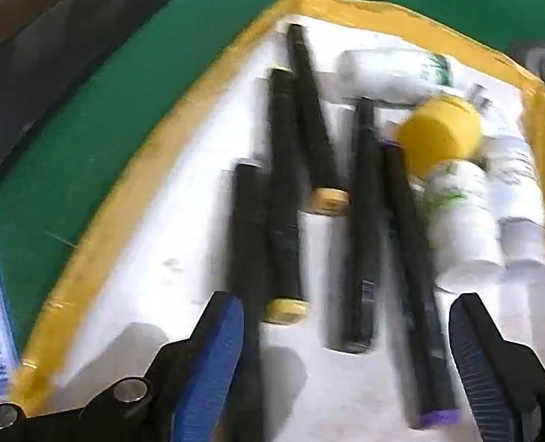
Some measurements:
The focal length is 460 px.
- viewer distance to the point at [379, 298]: 18 centimetres
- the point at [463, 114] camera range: 22 centimetres
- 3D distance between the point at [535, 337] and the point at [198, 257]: 15 centimetres
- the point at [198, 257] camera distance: 18 centimetres
